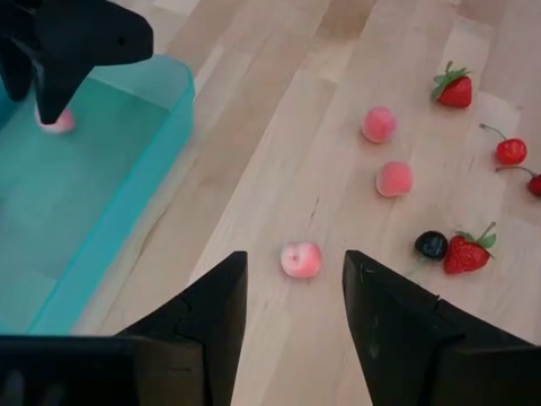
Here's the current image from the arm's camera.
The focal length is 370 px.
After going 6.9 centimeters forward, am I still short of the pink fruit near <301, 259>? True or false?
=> true
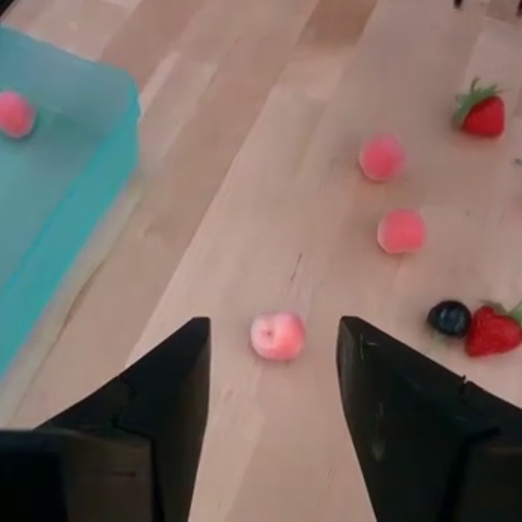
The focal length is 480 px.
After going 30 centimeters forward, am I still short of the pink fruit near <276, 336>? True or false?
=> false
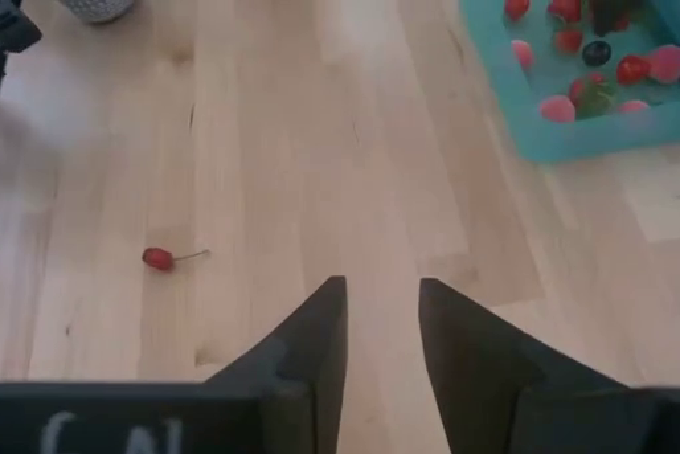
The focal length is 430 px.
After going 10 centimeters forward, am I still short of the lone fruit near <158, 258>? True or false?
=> true
